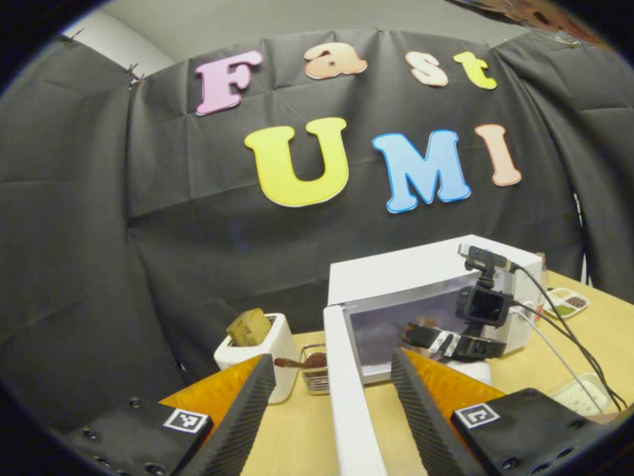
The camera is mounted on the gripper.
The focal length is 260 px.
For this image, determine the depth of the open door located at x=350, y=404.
Approx. 182 mm.
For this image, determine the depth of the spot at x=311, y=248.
Approx. 810 mm.
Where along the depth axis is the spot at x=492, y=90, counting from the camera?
Approx. 819 mm.
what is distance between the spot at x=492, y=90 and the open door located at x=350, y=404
Approx. 1473 mm.
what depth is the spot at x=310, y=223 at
Approx. 815 mm.
